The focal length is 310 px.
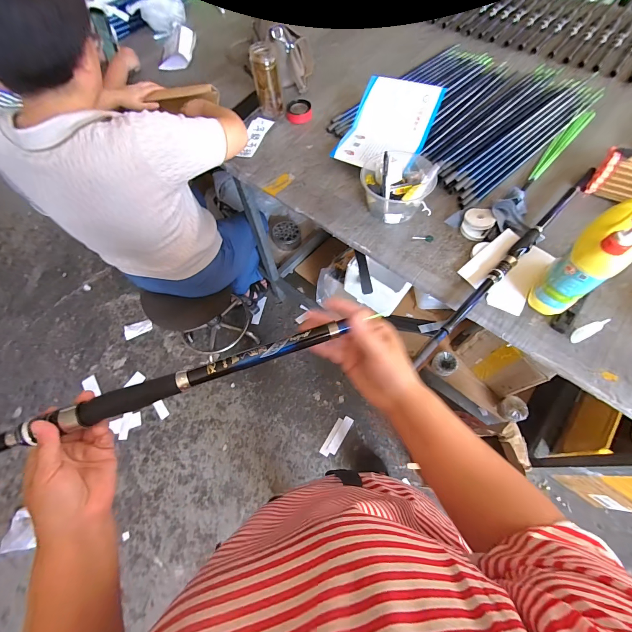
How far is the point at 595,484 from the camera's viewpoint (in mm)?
1031

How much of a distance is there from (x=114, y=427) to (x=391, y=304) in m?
1.308

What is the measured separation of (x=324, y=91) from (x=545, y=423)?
1.430 metres

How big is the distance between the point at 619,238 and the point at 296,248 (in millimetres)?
1249

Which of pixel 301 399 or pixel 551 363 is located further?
pixel 301 399

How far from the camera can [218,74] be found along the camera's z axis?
3.715ft

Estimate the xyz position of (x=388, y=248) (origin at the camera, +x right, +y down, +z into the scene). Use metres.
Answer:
(0.167, -0.156, 0.710)

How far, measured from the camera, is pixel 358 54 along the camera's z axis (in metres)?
1.091

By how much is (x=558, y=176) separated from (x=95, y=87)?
1066mm

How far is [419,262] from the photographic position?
693 mm

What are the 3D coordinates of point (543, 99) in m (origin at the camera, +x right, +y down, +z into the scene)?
(0.683, -0.648, 0.919)

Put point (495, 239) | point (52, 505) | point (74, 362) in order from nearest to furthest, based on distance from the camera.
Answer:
1. point (52, 505)
2. point (495, 239)
3. point (74, 362)

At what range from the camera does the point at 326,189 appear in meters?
0.805

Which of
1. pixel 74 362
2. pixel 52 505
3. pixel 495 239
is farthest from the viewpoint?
pixel 74 362

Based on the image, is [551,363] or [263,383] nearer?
[551,363]

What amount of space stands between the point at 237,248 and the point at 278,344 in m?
0.792

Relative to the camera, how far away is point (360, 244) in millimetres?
726

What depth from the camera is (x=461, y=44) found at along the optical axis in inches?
42.82

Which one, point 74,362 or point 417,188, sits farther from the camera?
point 74,362

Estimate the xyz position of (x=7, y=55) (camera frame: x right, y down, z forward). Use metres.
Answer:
(-0.504, -0.427, 0.502)

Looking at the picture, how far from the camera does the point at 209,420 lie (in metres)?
1.355

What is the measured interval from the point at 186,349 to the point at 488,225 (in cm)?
134.1

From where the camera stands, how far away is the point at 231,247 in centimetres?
101.2
